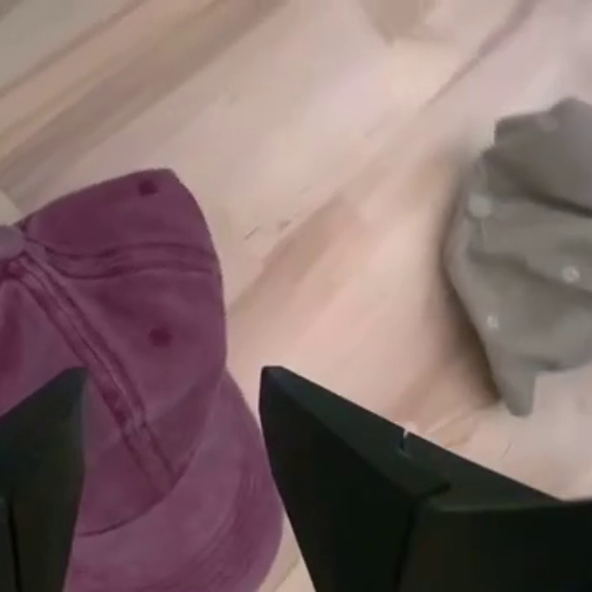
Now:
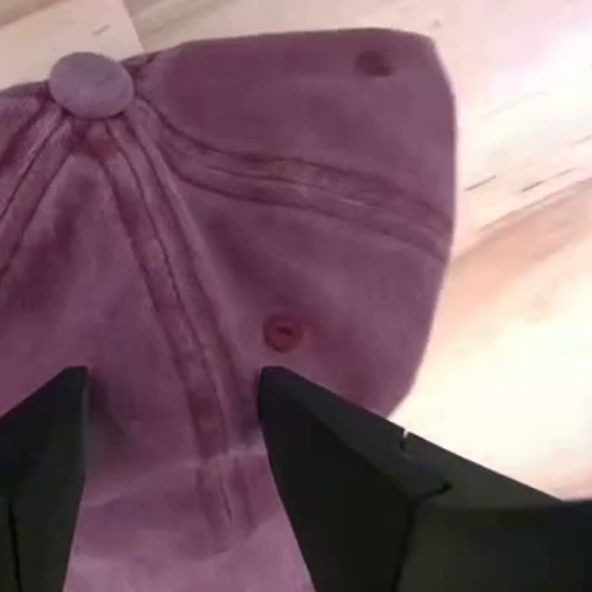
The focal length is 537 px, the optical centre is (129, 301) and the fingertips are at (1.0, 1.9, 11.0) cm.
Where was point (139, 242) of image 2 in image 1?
[52, 315]
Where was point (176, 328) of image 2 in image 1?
[85, 356]
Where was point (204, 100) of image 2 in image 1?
[67, 231]
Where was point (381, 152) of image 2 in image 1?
[170, 230]
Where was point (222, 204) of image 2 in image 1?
[100, 282]
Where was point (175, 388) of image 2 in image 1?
[92, 389]
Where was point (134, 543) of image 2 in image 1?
[100, 505]
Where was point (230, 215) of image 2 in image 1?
[107, 287]
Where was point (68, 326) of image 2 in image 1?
[25, 374]
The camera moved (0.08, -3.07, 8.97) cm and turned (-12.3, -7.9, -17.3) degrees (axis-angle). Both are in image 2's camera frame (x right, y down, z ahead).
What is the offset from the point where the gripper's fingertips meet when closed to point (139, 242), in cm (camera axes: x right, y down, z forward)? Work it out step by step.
In image 1: (52, 315)
Lens distortion: small
Corrected for the turn = (52, 315) rotated by (12.3, 7.9, 17.3) degrees = (142, 188)
Shift in y = 188 - 242 = -54 px
Pixels from centre = 188 - 301 = -113 px
Depth = (focal length * move down - pixels from centre * move ahead) / shift = (537 * (-3.07) - (-113) * 8.97) / (-54) = (-1648.59 - (-1013.61)) / (-54) = -634.98 / (-54) = 11.8 cm
Right of the camera = (x - centre x) * depth / focal length = (139 - 129) * 11.8 / 537 = 0.2 cm
Down from the camera = (y - centre y) * depth / focal length = (242 - 301) * 11.8 / 537 = -1.3 cm
Offset = (right, down, depth) - fingertips = (0.2, -1.3, 11.8) - (1.0, 1.9, 11.0) = (-0.8, -3.2, 0.8) cm
Between the fingers? no
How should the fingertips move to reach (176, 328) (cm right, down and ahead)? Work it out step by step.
In image 1: (85, 356)
Lens distortion: small
Corrected for the turn = (85, 356) rotated by (12.3, 7.9, 17.3) degrees = (161, 237)
Shift in y = 237 - 328 = -91 px
Pixels from centre = 237 - 301 = -64 px
Depth = (focal length * move down - pixels from centre * move ahead) / shift = (537 * (-3.07) - (-64) * 8.97) / (-91) = (-1648.59 - (-574.08)) / (-91) = -1074.51 / (-91) = 11.8 cm
Right of the camera = (x - centre x) * depth / focal length = (176 - 129) * 11.8 / 537 = 1.0 cm
Down from the camera = (y - centre y) * depth / focal length = (328 - 301) * 11.8 / 537 = 0.6 cm
Offset = (right, down, depth) - fingertips = (1.0, 0.6, 11.8) - (1.0, 1.9, 11.0) = (0.0, -1.3, 0.8) cm
Between the fingers? maybe
